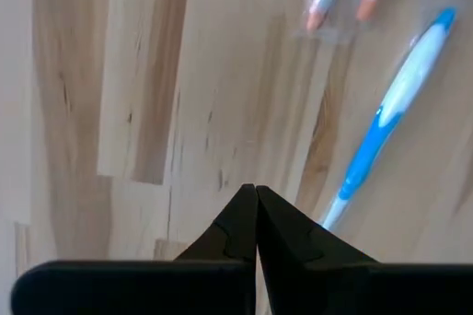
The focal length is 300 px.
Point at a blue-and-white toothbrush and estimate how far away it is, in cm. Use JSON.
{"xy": [415, 70], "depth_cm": 16.9}
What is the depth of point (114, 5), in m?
0.169
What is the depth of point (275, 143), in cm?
18.8
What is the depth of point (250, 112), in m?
0.183
